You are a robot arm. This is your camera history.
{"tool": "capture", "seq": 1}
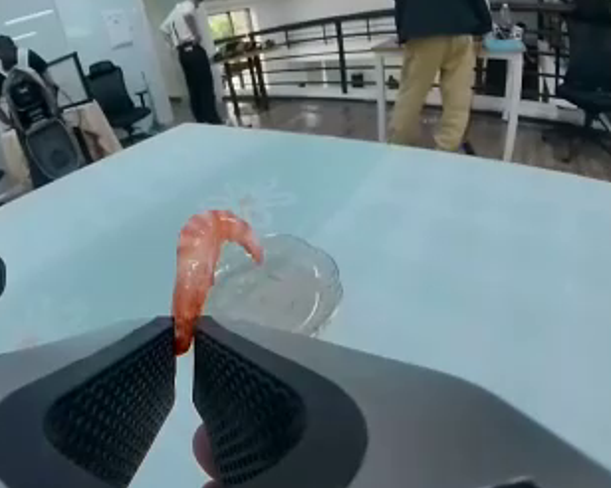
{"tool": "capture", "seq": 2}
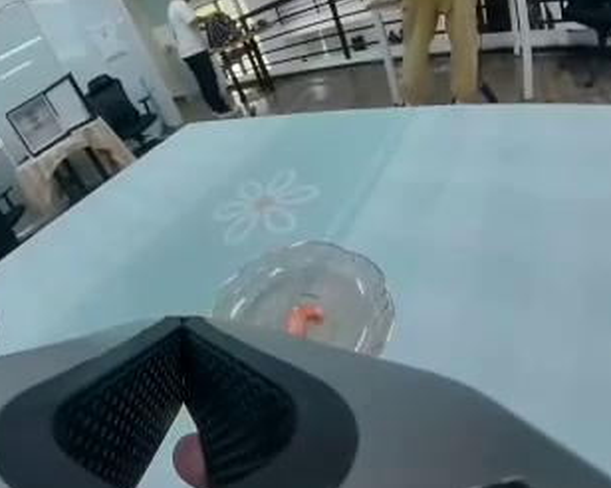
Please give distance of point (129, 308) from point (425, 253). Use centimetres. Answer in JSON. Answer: {"estimate_cm": 33.3}
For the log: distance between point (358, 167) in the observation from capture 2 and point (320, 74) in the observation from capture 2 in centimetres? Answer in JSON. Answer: {"estimate_cm": 322.6}
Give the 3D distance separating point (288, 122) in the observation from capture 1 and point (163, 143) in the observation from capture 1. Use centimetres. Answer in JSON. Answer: {"estimate_cm": 238.2}
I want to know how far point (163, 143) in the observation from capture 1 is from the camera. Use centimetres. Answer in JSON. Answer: {"estimate_cm": 74.7}
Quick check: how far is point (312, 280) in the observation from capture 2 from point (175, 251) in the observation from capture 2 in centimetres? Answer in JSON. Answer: {"estimate_cm": 21.0}
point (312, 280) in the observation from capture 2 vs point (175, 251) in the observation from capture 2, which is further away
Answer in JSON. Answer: {"estimate": "point (175, 251) in the observation from capture 2"}
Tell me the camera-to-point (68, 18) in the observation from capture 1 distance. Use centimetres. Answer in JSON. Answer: {"estimate_cm": 185.2}
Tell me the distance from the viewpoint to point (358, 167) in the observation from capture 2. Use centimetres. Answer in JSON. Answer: {"estimate_cm": 42.4}
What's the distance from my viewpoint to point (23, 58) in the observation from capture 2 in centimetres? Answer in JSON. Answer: {"estimate_cm": 168.6}
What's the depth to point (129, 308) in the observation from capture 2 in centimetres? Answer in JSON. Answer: {"estimate_cm": 33.5}
